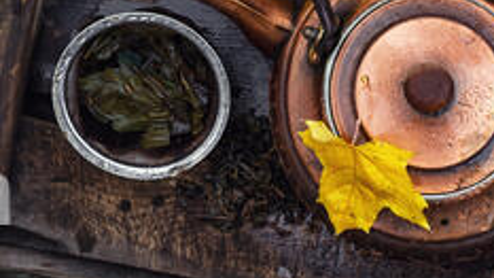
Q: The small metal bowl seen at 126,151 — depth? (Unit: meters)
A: Looks like 0.821 m.
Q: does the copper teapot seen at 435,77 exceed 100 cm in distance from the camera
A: No.
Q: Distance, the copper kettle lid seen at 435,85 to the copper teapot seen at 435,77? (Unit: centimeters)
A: About 0.5 cm, straight-line.
